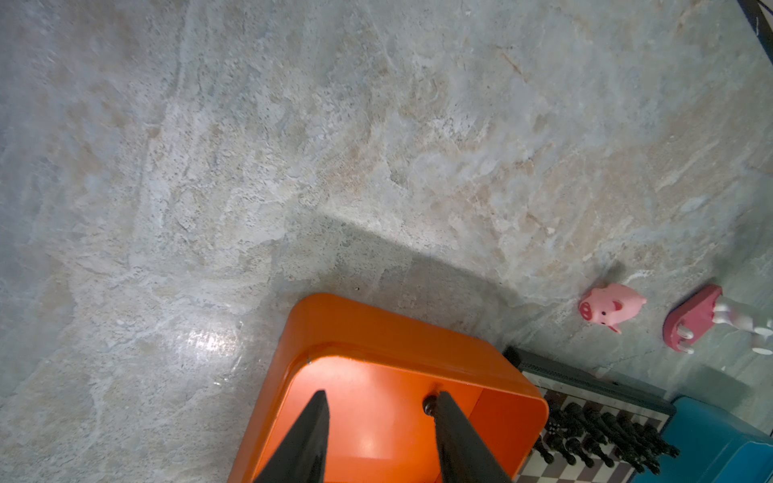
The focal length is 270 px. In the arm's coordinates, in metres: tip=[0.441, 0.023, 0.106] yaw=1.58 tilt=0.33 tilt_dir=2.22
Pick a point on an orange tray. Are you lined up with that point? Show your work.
Orange tray: at (352, 349)
Where the gripper would land: (340, 288)
Offset right in the picture ≈ -0.001 m
Offset up in the picture ≈ -0.008 m
Picture right, in the arm's axes = (cos(yaw), sin(yaw)) = (cos(1.58), sin(1.58)) = (-0.009, 1.000)
Picture up, in the arm's axes = (-sin(yaw), cos(yaw)) = (-1.000, -0.009)
Move = offset right × picture right + offset up × picture up = -0.001 × (-0.009, 1.000) + (-0.008) × (-1.000, -0.009) = (0.008, -0.001) m
Goal = tip + move = (0.441, 0.023) + (0.008, -0.001) = (0.449, 0.022) m
Distance to move = √(0.008² + (-0.001)²) = 0.008 m
Lined up (within 0.02 m)? 0.008 < 0.02, so yes
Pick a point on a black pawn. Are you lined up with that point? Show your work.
Black pawn: at (570, 446)
Where the gripper would land: (340, 288)
Offset right in the picture ≈ 0.226 m
Offset up in the picture ≈ -0.185 m
Picture right, in the arm's axes = (cos(yaw), sin(yaw)) = (cos(1.58), sin(1.58)) = (-0.009, 1.000)
Picture up, in the arm's axes = (-sin(yaw), cos(yaw)) = (-1.000, -0.009)
Move = offset right × picture right + offset up × picture up = 0.226 × (-0.009, 1.000) + (-0.185) × (-1.000, -0.009) = (0.183, 0.228) m
Goal = tip + move = (0.441, 0.023) + (0.183, 0.228) = (0.624, 0.251) m
Distance to move = √(0.183² + 0.228²) = 0.292 m
Lined up (within 0.02 m)? 0.292 ≥ 0.02, so no
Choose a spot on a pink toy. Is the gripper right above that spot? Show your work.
Pink toy: at (613, 304)
Where the gripper would land: (340, 288)
Offset right in the picture ≈ 0.232 m
Offset up in the picture ≈ -0.033 m
Picture right, in the arm's axes = (cos(yaw), sin(yaw)) = (cos(1.58), sin(1.58)) = (-0.009, 1.000)
Picture up, in the arm's axes = (-sin(yaw), cos(yaw)) = (-1.000, -0.009)
Move = offset right × picture right + offset up × picture up = 0.232 × (-0.009, 1.000) + (-0.033) × (-1.000, -0.009) = (0.031, 0.232) m
Goal = tip + move = (0.441, 0.023) + (0.031, 0.232) = (0.472, 0.255) m
Distance to move = √(0.031² + 0.232²) = 0.234 m
Lined up (within 0.02 m)? 0.234 ≥ 0.02, so no
